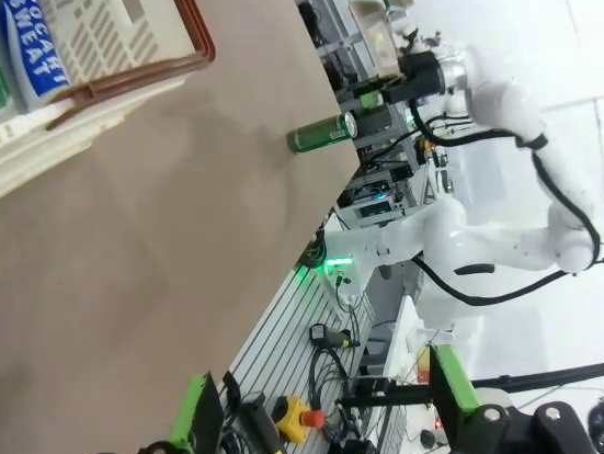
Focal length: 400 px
From where the picture was taken, pixel column 187, row 92 is about 56.0 cm away.
The camera sees the blue can at column 26, row 41 at a depth of 28.8 cm.
From where the picture was taken, the basket at column 196, row 44 is about 28.2 cm away.
The standing green can at column 326, row 133 sits 75.9 cm from the camera.
Pixel column 134, row 377 has a depth from the camera of 38.9 cm.
The depth of pixel column 305, row 238 exceeds that of pixel column 158, row 249 by 31.1 cm.
